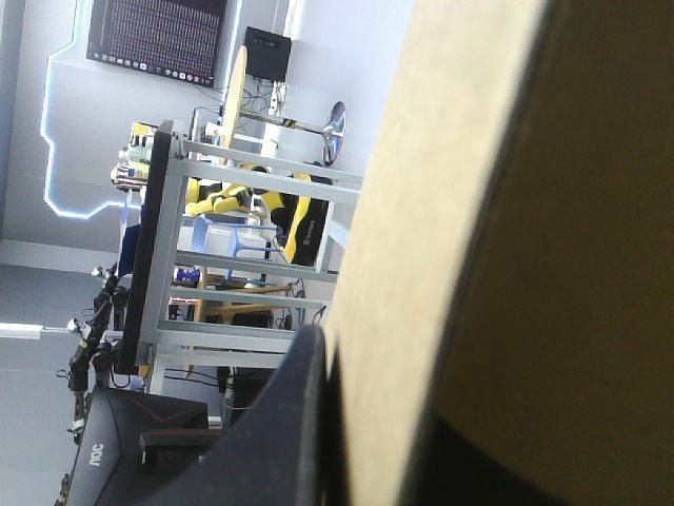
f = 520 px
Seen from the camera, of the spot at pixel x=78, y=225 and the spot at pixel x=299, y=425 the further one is the spot at pixel x=78, y=225.
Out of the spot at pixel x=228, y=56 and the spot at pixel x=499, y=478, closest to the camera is the spot at pixel x=499, y=478.
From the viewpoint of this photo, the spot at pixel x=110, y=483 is 1.4 m away.
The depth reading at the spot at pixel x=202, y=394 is 2.9 m.
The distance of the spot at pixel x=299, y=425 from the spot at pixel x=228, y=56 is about 6.5 m.
